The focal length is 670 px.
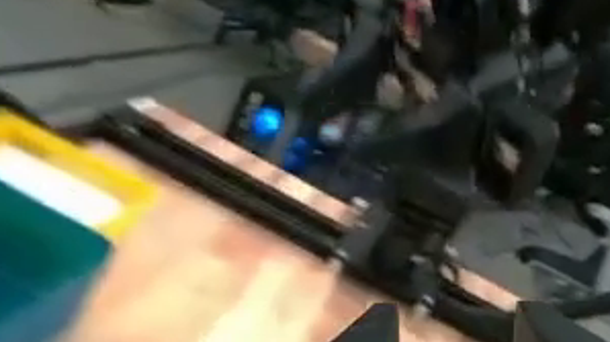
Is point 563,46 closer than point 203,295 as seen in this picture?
Yes

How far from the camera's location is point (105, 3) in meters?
4.649

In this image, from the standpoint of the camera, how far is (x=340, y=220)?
0.855m

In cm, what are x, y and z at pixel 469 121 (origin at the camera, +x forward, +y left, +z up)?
(38.3, -9.7, 2.9)

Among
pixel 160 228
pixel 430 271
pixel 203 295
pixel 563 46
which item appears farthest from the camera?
pixel 430 271

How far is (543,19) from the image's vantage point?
1.377ft

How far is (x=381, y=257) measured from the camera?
740 millimetres

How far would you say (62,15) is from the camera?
4.098m

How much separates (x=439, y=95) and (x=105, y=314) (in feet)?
1.013

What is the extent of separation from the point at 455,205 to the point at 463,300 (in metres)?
0.140

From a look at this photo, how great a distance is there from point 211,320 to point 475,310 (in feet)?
1.079

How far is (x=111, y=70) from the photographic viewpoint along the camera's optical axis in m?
3.604

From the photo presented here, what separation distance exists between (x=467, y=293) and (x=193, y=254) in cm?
34.0

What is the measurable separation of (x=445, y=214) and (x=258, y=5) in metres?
4.420

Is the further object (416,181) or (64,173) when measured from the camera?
(416,181)

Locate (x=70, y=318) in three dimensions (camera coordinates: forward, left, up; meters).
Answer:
(0.474, 0.158, -0.102)

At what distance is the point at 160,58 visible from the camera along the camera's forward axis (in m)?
4.195

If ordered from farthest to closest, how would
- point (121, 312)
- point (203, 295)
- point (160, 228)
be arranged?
point (160, 228) > point (203, 295) > point (121, 312)

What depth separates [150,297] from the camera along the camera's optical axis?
0.570m

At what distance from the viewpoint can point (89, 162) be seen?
62.2cm

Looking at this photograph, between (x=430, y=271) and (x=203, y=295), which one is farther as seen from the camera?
(x=430, y=271)

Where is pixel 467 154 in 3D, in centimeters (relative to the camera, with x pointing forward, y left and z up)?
(39.3, -9.9, 1.0)

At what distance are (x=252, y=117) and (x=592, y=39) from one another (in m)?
2.402
